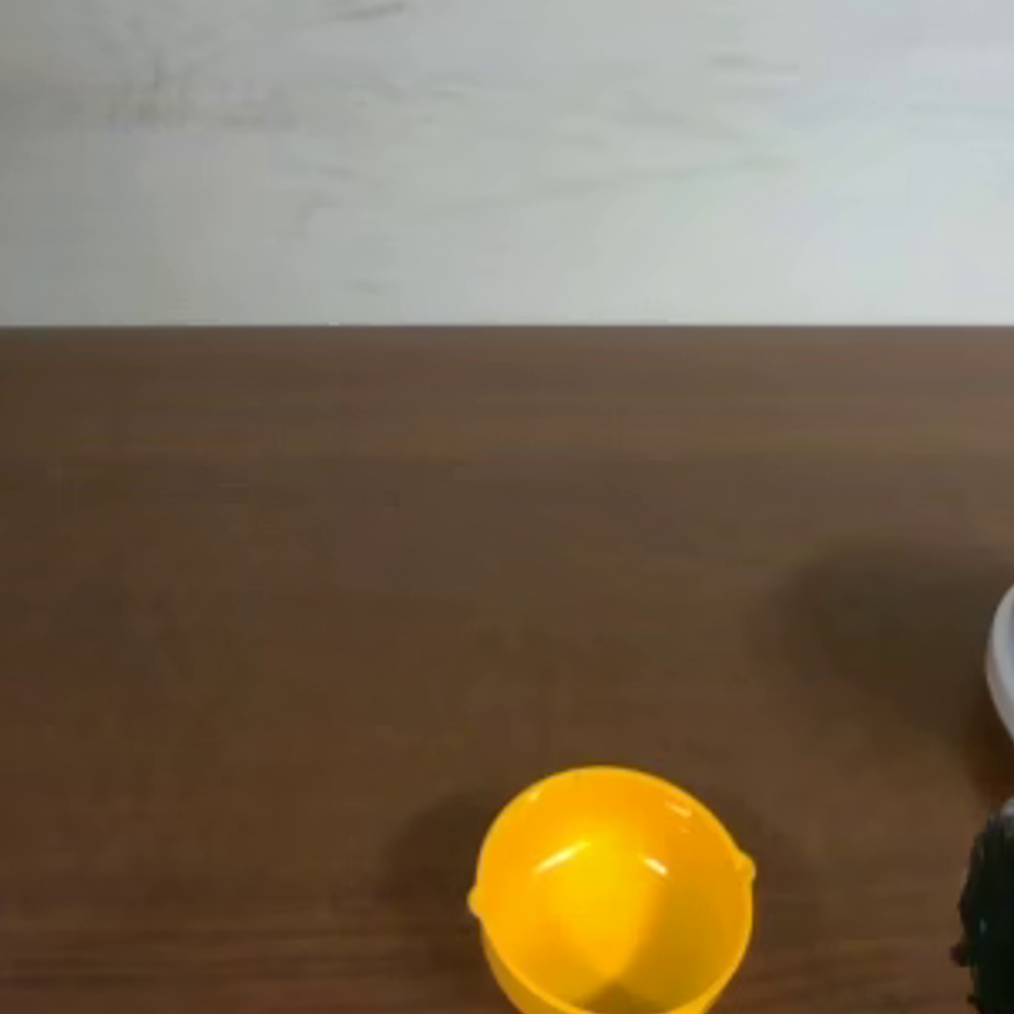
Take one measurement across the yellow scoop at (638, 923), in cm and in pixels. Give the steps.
Actual span ~ 6.3 cm
Edge pixels: (481, 859), (735, 963)
Span in pixels = sqrt((735 - 481)**2 + (963 - 859)**2) = 274 px
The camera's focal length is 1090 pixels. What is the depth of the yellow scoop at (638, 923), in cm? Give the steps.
Distance = focal length * actual span / span in pixels = 1090 * 6.3 / 274 = 25.1 cm
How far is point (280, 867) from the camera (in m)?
0.300
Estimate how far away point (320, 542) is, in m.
0.437
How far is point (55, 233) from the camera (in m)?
0.593
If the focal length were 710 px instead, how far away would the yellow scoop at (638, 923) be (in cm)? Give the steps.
Distance = focal length * actual span / span in pixels = 710 * 6.3 / 274 = 16.3 cm
